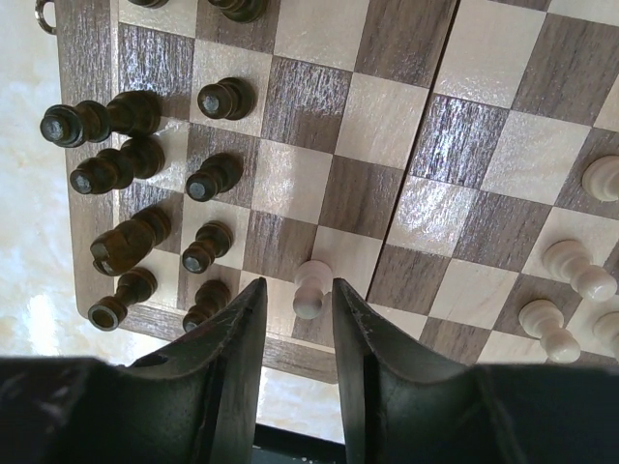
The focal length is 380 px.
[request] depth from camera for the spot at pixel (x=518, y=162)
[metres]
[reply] 0.141
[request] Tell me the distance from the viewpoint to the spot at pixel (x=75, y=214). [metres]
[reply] 0.175
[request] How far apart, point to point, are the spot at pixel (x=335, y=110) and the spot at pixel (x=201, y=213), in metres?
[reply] 0.072
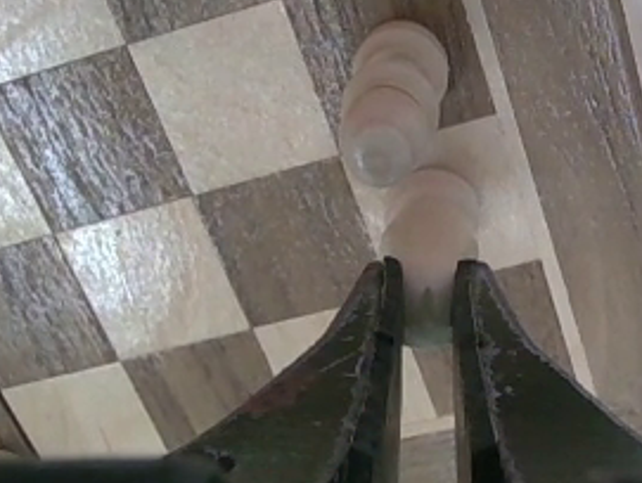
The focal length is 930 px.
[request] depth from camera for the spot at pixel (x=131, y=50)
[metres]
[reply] 0.169
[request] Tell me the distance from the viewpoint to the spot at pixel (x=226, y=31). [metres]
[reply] 0.164
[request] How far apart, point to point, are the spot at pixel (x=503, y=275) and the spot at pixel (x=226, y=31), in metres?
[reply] 0.069
